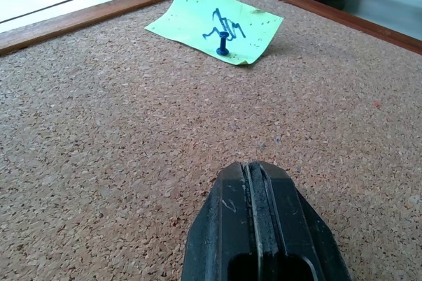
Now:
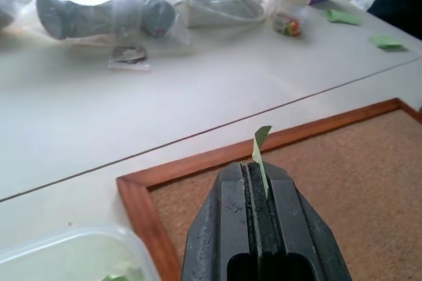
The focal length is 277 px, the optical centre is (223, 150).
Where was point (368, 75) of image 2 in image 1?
out of view
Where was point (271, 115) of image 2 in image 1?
out of view
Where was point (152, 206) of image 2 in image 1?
out of view
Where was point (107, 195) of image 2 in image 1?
out of view
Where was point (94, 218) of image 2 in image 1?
out of view
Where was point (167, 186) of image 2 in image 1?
out of view
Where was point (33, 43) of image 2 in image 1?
out of view
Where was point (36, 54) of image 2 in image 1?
out of view
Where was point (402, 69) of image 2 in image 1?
out of view
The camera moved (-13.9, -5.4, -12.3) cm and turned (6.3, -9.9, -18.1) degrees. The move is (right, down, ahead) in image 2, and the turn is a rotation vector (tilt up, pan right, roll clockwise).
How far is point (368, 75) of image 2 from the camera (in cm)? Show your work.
Same point in image 1: out of view, so can't triangulate
Estimated depth ≈ 44.0 cm
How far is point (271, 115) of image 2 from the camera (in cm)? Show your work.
Same point in image 1: out of view, so can't triangulate
Estimated depth ≈ 31.6 cm
